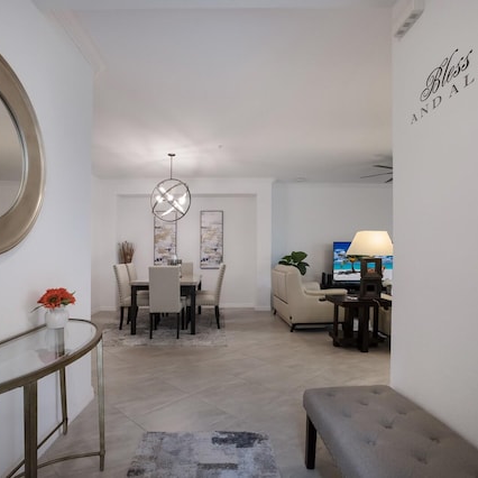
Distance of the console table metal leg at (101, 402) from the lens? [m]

2.21 m.

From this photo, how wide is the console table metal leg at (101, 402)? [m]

0.03 m.

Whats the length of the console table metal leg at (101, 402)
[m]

0.74 m.

